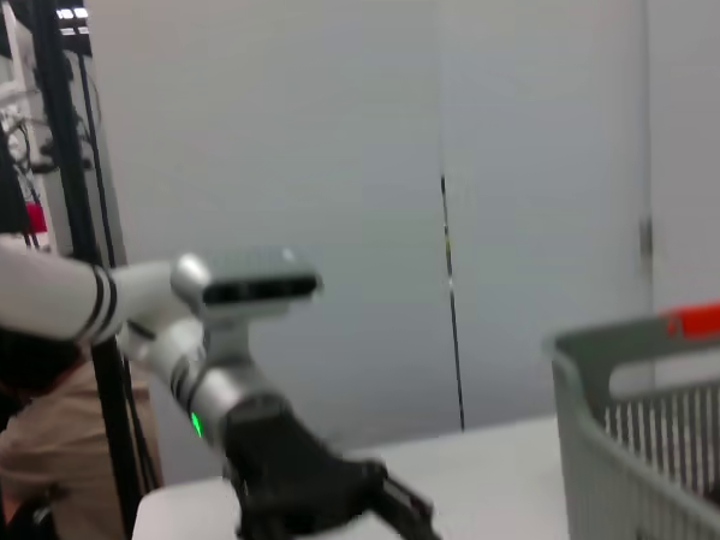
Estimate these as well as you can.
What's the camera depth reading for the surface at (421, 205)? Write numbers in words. eighty-eight centimetres
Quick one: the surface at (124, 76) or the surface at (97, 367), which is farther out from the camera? the surface at (97, 367)
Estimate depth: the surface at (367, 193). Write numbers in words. eighty-eight centimetres
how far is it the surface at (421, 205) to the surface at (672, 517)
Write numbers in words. fifty-four centimetres
